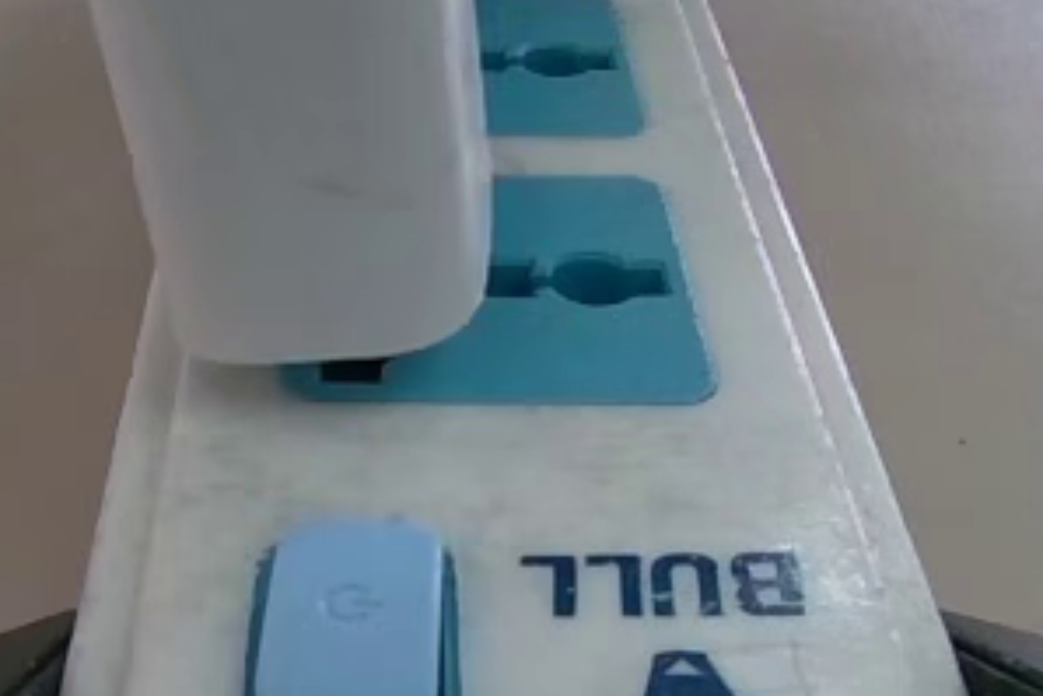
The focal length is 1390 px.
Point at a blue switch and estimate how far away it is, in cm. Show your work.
Pixel: (344, 687)
Edge pixels: (258, 646), (443, 650)
Size in the image = sqrt((443 - 258)^2 + (650 - 646)^2) = 185 px
Actual size: about 1.1 cm
Depth = focal length * actual size / size in the image = 1390 * 1.1 / 185 = 8.3 cm
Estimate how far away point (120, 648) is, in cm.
8.7
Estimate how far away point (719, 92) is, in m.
0.14
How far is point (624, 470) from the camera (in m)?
0.10
